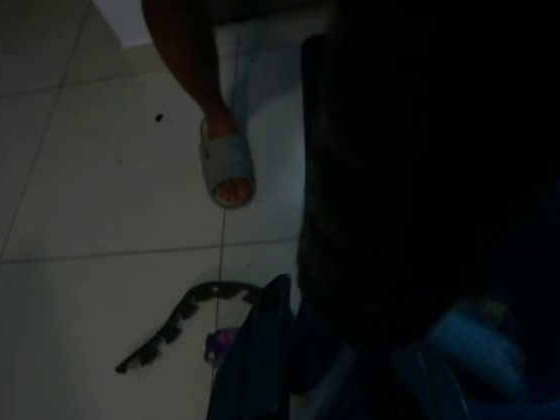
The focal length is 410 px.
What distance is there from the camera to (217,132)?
796mm

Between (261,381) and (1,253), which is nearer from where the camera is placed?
(261,381)

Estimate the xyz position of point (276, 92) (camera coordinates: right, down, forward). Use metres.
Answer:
(-0.006, -0.271, 0.932)

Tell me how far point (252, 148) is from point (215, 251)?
240 mm

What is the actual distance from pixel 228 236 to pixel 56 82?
677 millimetres

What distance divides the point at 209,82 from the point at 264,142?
203 millimetres

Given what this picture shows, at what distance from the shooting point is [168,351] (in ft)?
2.49

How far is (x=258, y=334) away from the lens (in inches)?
3.15

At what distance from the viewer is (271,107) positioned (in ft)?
3.02

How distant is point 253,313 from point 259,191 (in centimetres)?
76.4

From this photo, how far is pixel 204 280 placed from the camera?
0.81 meters

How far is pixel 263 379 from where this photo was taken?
2.77 inches

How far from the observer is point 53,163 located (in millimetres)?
980

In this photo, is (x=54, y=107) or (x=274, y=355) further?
(x=54, y=107)

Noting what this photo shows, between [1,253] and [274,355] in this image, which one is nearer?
[274,355]

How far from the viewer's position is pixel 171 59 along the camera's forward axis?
26.86 inches

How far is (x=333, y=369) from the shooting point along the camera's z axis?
74mm

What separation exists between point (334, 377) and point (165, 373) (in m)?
0.76

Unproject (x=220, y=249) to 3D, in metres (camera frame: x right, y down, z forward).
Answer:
(-0.120, 0.080, 0.825)

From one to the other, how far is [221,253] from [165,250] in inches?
4.87

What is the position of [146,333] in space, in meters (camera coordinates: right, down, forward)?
(-0.257, 0.239, 0.781)
